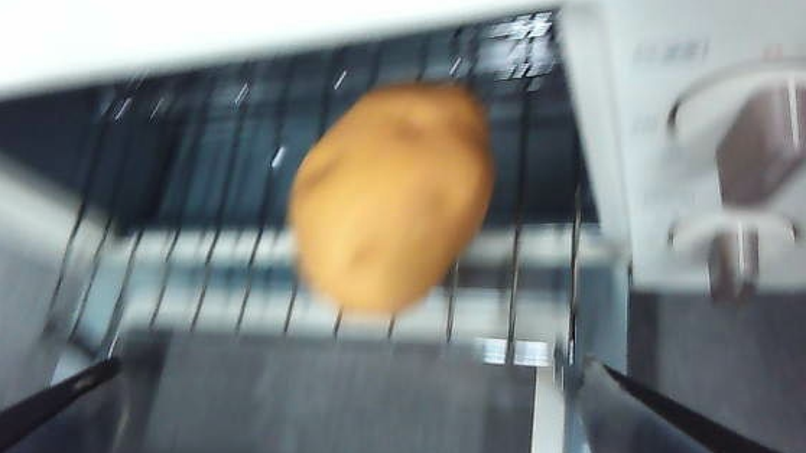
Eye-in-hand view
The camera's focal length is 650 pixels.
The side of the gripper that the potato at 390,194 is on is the right.
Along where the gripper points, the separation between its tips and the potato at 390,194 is 7.2cm.
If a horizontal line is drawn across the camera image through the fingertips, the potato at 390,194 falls above it.
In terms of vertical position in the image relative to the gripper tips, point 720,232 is further up.
